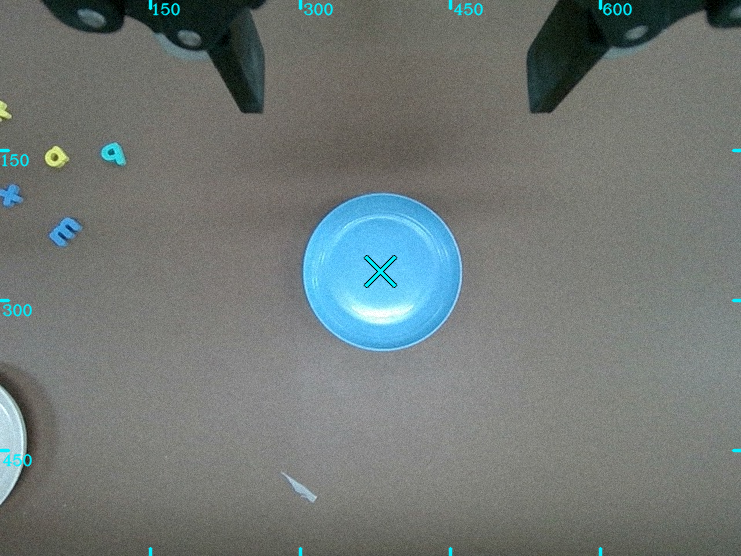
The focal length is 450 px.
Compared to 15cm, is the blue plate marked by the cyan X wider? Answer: yes
